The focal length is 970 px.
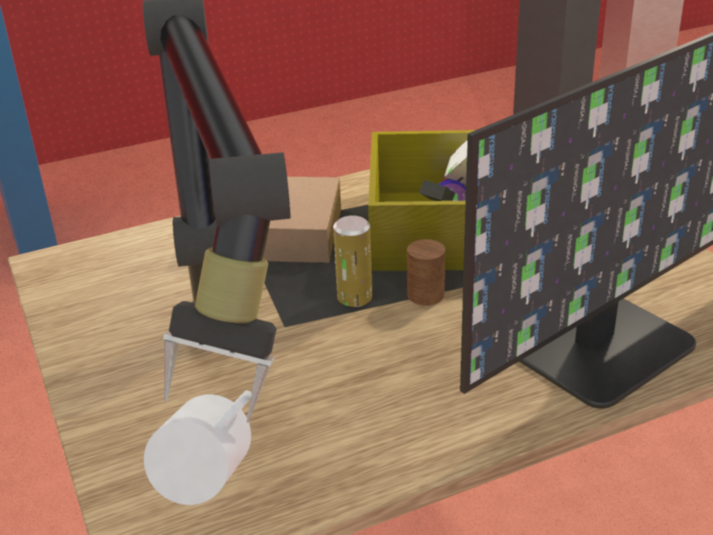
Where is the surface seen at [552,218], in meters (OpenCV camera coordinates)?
(0.230, -0.057, 1.143)

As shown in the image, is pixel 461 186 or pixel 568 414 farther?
pixel 461 186

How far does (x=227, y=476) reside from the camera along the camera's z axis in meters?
1.007

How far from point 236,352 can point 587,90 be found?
18.93 inches

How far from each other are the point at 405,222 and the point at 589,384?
0.387 meters

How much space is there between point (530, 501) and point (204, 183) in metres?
1.332

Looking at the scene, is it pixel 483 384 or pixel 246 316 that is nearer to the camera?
pixel 246 316

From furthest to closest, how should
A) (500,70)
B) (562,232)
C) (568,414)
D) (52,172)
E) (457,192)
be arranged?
(500,70) → (52,172) → (457,192) → (568,414) → (562,232)

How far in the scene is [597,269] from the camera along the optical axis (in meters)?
1.255

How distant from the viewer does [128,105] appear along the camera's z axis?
152.59 inches

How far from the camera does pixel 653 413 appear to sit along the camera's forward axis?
127.5 cm

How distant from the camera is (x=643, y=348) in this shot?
134.8cm

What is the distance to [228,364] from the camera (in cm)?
136.8

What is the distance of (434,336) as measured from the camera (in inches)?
55.27

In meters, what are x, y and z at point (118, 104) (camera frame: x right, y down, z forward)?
(-0.942, -0.645, 3.855)

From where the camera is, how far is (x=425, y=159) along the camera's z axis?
171.9 centimetres

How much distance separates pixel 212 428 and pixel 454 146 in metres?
0.857
